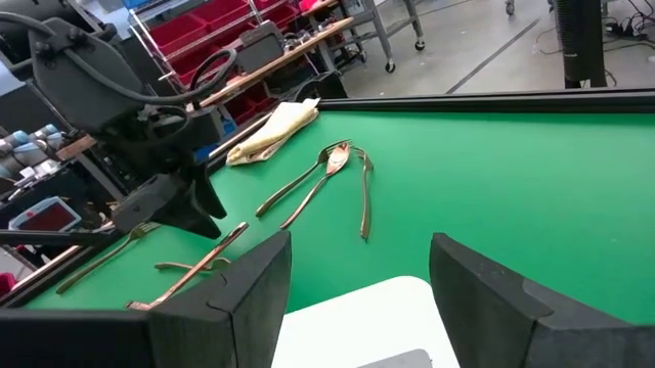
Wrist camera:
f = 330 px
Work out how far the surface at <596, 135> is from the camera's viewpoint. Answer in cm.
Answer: About 29.5 cm from the camera.
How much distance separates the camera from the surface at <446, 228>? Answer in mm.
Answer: It's roughly 285 mm from the lens.
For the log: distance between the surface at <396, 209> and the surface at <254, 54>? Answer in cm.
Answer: approx 305.3 cm
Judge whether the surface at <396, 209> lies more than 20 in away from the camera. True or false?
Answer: False.
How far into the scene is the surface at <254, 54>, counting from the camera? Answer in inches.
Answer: It's roughly 119.3 in from the lens.
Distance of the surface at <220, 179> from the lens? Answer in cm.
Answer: It's about 67.4 cm away.
